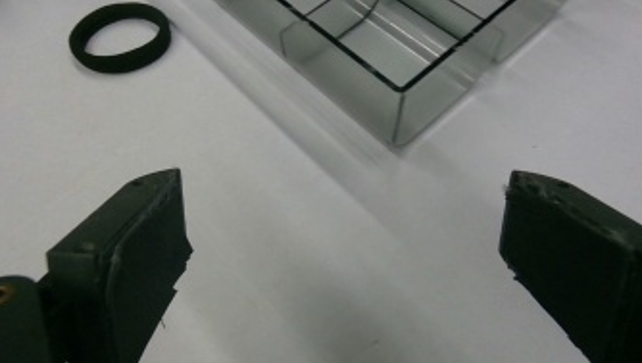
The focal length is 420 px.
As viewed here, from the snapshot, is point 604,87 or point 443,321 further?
point 604,87

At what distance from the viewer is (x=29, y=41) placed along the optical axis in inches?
8.10

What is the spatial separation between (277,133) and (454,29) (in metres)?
0.093

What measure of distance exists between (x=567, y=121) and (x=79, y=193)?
0.656 ft

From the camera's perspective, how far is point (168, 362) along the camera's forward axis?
0.455 feet

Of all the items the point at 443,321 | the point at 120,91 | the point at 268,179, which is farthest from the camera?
the point at 120,91

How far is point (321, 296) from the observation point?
5.72 inches

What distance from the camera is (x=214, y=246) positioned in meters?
0.155

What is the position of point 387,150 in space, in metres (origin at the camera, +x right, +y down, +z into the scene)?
(0.026, -0.012, 0.168)

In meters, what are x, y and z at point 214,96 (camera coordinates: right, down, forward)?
(-0.048, -0.038, 0.184)

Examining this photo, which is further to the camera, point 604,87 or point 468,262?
point 604,87

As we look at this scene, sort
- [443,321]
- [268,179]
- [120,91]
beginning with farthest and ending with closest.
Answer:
[120,91] > [268,179] > [443,321]

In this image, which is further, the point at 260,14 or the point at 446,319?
the point at 260,14

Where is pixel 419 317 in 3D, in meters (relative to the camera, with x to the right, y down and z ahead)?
(0.033, 0.045, 0.141)

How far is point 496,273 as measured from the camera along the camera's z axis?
146 mm

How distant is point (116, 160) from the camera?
17.3cm

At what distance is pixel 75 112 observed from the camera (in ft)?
0.606

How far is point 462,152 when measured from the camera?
166 mm

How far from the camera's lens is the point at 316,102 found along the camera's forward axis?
18.0 centimetres

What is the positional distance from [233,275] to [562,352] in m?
0.110

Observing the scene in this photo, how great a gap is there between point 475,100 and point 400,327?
9.8 centimetres

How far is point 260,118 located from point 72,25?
12.0cm

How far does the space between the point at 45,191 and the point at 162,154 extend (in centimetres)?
5.0
